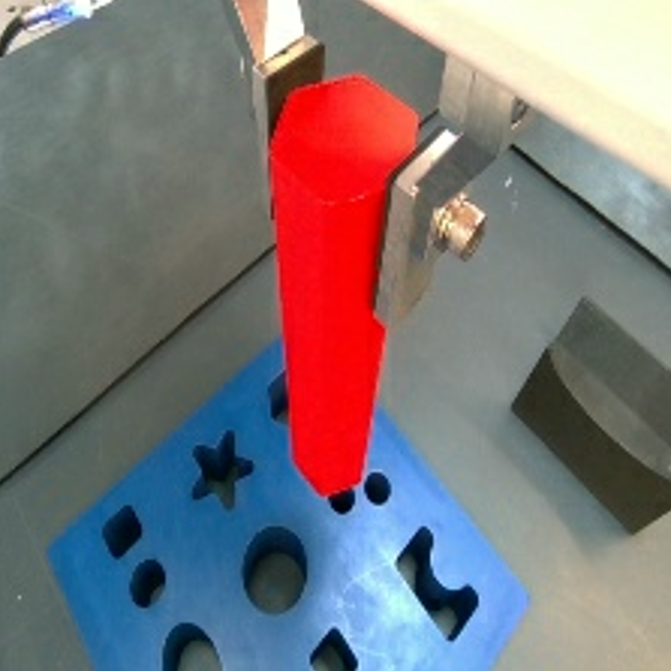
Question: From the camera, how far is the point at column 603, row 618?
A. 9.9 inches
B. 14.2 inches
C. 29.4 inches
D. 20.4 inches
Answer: B

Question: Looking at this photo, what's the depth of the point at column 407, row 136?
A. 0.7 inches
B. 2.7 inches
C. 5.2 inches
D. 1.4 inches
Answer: C

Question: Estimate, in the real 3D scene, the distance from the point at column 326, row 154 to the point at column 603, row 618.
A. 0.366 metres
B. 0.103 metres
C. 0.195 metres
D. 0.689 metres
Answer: A

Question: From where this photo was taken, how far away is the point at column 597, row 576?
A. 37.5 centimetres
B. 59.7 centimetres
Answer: A

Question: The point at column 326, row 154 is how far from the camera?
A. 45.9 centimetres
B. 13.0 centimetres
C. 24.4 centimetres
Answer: B

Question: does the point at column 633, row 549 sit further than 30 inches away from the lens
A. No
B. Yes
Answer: A

